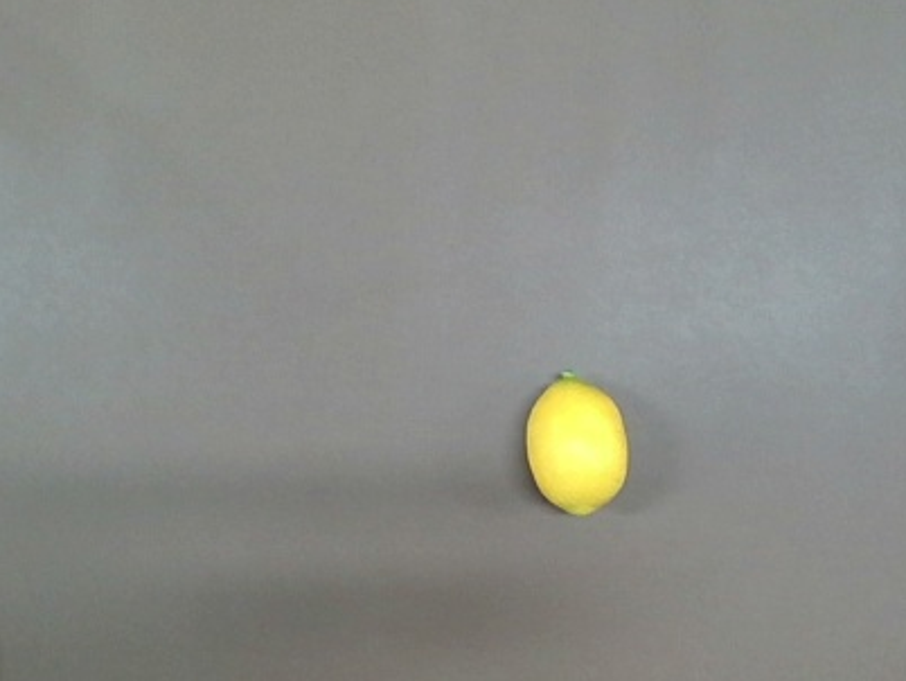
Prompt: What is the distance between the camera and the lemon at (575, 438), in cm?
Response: 54.0

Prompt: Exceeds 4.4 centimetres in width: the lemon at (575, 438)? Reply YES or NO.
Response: YES

